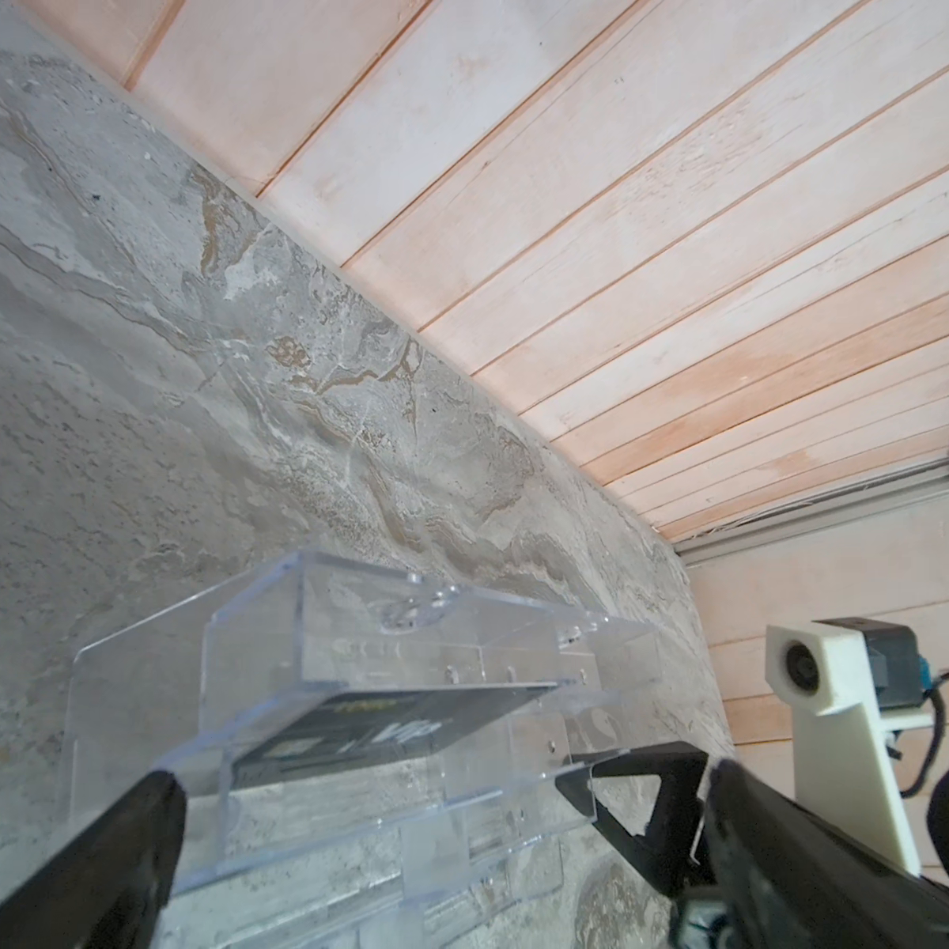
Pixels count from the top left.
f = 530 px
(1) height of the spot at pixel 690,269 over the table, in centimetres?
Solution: 15.7 centimeters
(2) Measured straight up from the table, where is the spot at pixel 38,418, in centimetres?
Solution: 0.0 centimeters
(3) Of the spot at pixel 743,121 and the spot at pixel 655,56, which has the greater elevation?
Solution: the spot at pixel 743,121
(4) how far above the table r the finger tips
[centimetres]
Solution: 10.5 centimeters
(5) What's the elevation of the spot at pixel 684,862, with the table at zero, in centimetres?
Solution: 7.1 centimeters
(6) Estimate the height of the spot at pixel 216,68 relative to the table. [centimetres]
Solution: 1.7 centimeters
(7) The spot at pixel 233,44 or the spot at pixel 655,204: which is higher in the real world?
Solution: the spot at pixel 655,204
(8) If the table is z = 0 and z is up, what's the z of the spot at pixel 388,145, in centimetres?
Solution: 5.3 centimeters
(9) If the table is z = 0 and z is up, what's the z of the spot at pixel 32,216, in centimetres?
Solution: 0.0 centimeters
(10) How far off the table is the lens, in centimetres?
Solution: 17.3 centimeters
